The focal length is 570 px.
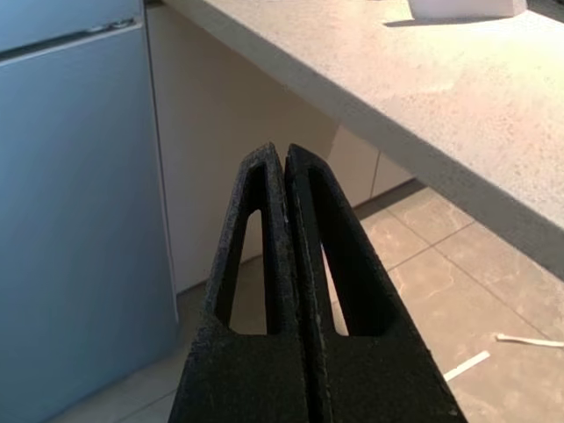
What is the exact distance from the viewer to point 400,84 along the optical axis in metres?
0.55

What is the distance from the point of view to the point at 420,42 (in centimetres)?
61.9

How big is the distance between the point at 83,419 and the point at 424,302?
0.81m

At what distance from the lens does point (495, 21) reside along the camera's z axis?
664mm

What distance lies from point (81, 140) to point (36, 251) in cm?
19.9

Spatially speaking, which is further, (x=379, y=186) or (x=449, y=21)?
(x=379, y=186)

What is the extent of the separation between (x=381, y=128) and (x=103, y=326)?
74.6cm

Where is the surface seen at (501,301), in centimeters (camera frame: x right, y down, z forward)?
(51.8, 21.2, 142.3)

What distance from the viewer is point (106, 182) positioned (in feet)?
2.86

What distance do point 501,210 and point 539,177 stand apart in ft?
0.13

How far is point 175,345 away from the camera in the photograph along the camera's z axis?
1.25 metres

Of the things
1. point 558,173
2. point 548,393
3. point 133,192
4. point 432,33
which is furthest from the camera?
point 548,393

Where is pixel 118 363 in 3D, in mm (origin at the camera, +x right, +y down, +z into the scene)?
(-337, 309, 1158)

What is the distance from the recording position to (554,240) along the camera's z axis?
42.0cm

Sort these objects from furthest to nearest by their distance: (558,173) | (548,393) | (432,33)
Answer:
(548,393) → (432,33) → (558,173)

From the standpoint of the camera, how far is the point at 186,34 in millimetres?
884

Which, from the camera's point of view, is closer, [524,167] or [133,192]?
[524,167]

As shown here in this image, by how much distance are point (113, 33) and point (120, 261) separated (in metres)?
0.42

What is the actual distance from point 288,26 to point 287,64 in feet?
0.22

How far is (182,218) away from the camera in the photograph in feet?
3.73

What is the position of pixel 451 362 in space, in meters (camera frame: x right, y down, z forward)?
(0.364, 0.326, 1.300)

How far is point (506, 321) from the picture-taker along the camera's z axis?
1.38 meters

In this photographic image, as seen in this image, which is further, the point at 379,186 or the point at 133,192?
the point at 379,186
